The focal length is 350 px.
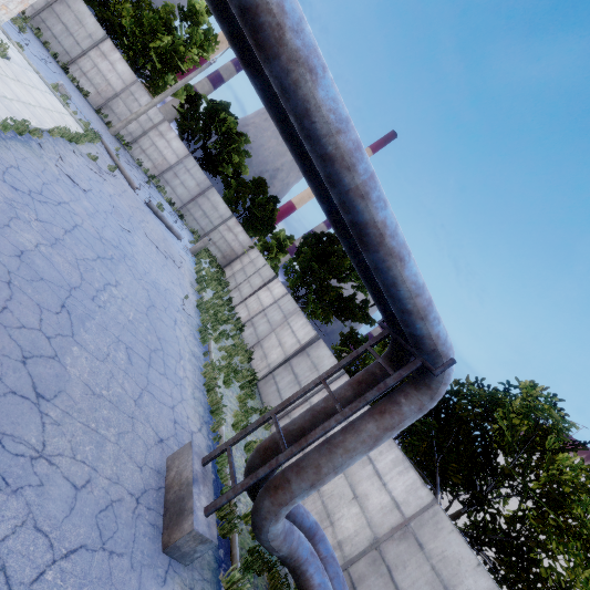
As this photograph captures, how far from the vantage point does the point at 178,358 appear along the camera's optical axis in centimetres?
1026

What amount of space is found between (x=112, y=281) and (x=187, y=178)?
70.7ft

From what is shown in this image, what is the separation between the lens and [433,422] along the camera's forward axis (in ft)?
39.9

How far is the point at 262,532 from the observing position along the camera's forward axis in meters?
5.90

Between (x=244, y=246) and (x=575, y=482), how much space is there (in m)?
27.0

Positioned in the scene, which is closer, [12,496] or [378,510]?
[12,496]

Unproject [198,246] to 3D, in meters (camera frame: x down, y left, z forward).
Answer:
(-3.18, 6.27, 23.00)

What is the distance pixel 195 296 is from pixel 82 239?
25.0 feet

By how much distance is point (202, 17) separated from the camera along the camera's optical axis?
2676 centimetres

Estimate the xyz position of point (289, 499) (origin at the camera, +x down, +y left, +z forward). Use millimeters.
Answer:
(3325, 91, 5749)

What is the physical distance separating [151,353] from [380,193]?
23.1 ft

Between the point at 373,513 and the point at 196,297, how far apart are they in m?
11.6

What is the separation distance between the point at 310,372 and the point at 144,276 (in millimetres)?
7709

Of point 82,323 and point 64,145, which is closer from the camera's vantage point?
point 82,323

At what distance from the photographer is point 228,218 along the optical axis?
30494 mm

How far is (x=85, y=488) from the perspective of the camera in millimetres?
4650

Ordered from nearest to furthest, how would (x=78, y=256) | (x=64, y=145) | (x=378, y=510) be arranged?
(x=78, y=256) → (x=378, y=510) → (x=64, y=145)

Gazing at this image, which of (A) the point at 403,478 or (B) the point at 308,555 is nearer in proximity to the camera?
(B) the point at 308,555

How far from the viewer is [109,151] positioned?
762 inches

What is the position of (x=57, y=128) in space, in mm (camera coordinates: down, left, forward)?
(-5900, 8452, 12493)

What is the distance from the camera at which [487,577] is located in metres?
7.33

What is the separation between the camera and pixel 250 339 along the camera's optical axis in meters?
20.0

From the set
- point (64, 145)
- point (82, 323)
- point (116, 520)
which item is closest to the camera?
point (116, 520)
